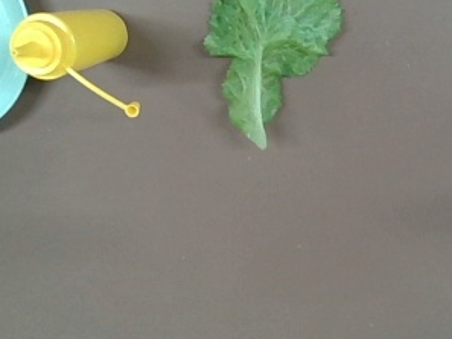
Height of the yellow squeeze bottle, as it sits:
5.9 in.
